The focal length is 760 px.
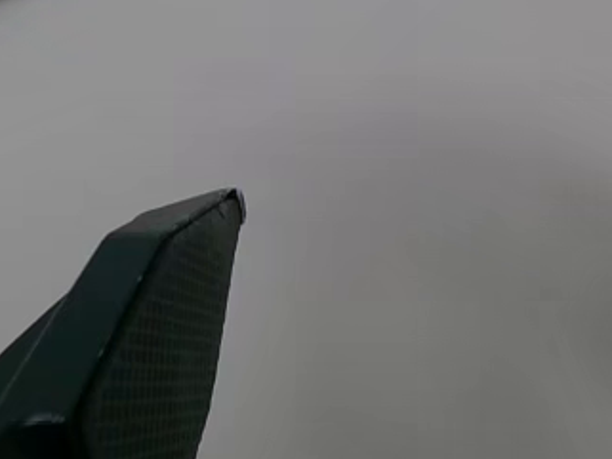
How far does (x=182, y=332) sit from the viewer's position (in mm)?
83

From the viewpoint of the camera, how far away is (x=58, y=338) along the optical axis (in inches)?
2.74

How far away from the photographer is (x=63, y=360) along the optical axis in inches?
2.66

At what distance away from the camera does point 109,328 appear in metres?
0.069

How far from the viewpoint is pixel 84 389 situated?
0.065 meters

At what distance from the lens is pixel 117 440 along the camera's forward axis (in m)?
0.069

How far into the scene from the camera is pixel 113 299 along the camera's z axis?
2.85 inches
